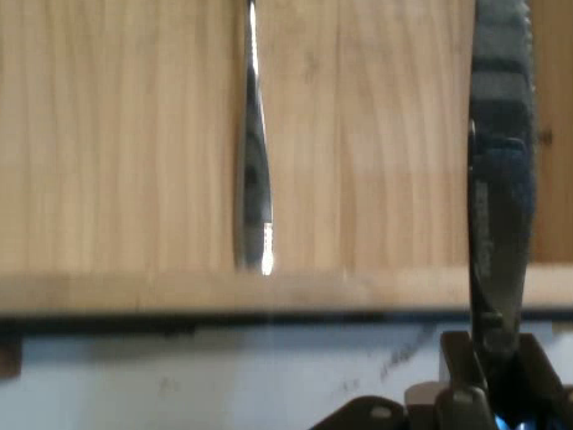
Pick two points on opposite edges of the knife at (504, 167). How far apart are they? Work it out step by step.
Actual span ≈ 1.5 cm
Endpoints: (468, 167), (533, 167)
Span in pixels = 533 − 468 = 65 px
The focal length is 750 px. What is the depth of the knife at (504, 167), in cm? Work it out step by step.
Distance = focal length × actual span ÷ span in pixels = 750 × 1.5 ÷ 65 = 17.3 cm
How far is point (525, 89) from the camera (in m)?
0.168
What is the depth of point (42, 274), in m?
0.292
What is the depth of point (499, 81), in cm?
16.8
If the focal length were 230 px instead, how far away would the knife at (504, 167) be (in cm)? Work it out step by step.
Distance = focal length × actual span ÷ span in pixels = 230 × 1.5 ÷ 65 = 5.3 cm
